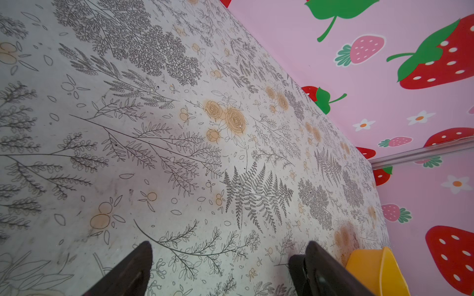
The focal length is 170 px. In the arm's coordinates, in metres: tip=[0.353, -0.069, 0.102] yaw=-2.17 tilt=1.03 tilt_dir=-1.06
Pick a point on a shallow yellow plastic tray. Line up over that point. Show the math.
Shallow yellow plastic tray: at (372, 265)
Going straight down, the gripper lands at: (171, 243)
Gap right in the image ≈ 0.367 m
Gap up in the image ≈ -0.047 m
Image right, in the arm's axes = (cos(yaw), sin(yaw)) = (cos(-2.17), sin(-2.17)) = (-0.564, -0.826)
Image up, in the arm's axes = (-sin(yaw), cos(yaw)) = (0.826, -0.564)
Move = gap right * image right + gap up * image up = 0.367 * (-0.564, -0.826) + (-0.047) * (0.826, -0.564) = (-0.246, -0.277) m
Target = tip + move = (0.353, -0.069) + (-0.246, -0.277) = (0.107, -0.346) m
Length of the move = sqrt((-0.246)^2 + (-0.277)^2) = 0.370 m
Lined up already (within 0.02 m)? 0.370 >= 0.02, so no
